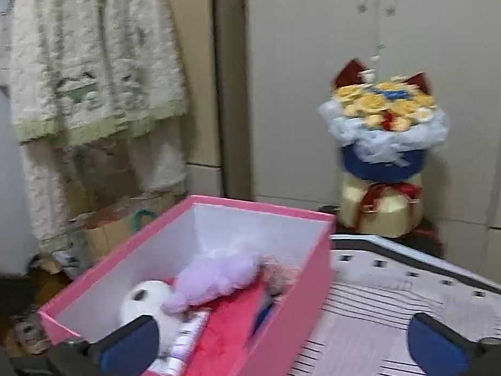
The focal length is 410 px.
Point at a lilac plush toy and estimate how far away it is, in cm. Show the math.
Pixel: (205, 280)
Opposite edges: (171, 291), (260, 259)
Span in the image = sqrt((260 - 171)^2 + (291 - 259)^2) = 95 px
Real span: about 10.6 cm
Depth = focal length * real span / span in the image = 410 * 10.6 / 95 = 45.7 cm
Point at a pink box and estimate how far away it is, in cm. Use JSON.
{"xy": [202, 224], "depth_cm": 56.8}
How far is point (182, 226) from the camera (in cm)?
54.0
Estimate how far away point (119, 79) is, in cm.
104.3
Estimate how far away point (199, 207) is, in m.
0.556
